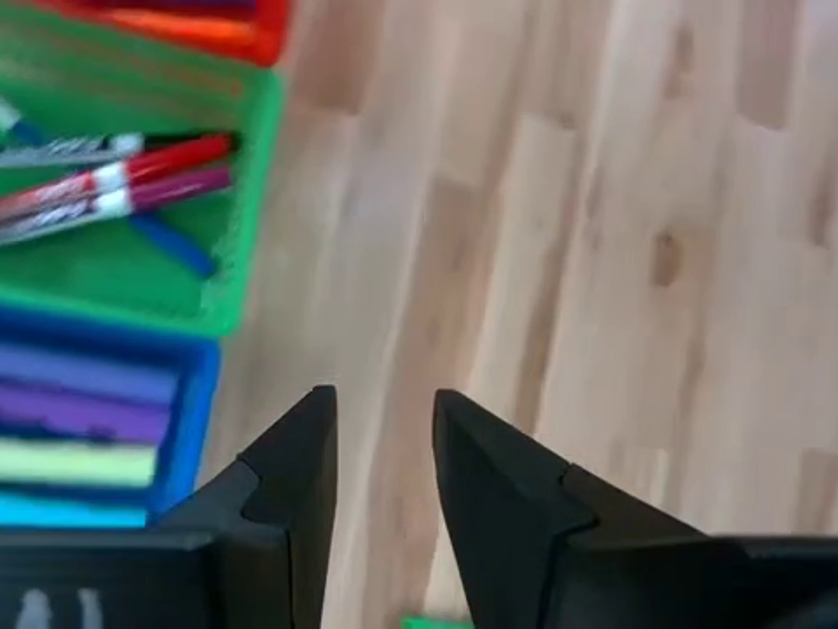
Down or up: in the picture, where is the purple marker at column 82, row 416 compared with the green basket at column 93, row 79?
down
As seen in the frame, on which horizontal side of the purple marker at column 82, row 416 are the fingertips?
right
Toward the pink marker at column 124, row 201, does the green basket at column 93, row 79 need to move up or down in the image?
down
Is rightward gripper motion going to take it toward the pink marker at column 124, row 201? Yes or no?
no
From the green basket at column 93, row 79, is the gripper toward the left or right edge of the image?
right
